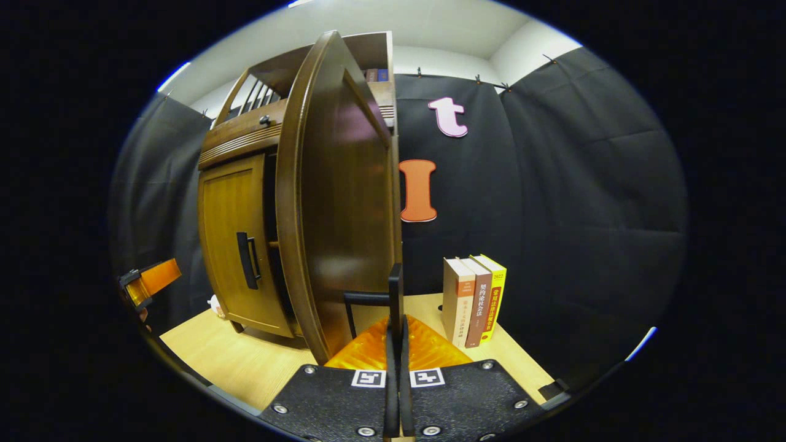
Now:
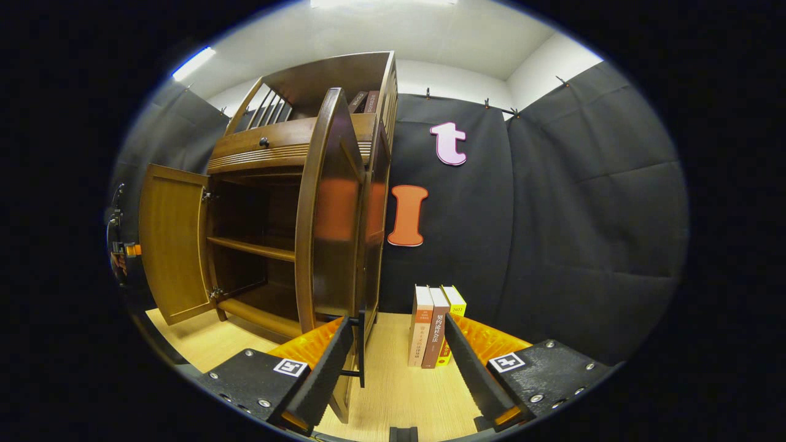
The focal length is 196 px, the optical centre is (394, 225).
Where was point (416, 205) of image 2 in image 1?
[426, 179]
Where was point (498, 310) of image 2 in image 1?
[519, 280]
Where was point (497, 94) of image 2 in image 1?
[484, 72]
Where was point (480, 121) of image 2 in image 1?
[475, 95]
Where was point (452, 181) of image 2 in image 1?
[457, 153]
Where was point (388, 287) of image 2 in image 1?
[409, 267]
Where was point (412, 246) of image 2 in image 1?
[426, 221]
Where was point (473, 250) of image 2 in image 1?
[487, 220]
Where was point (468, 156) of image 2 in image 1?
[469, 128]
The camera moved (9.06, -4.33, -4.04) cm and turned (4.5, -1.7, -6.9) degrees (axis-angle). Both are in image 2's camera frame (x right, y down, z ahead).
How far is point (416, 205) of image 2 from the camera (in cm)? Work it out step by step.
In image 1: (426, 179)
Lens distortion: too large to triangulate
Estimated depth ~ 94.4 cm
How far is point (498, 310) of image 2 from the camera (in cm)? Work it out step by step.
In image 1: (519, 280)
Lens distortion: too large to triangulate
Estimated depth ~ 89.8 cm
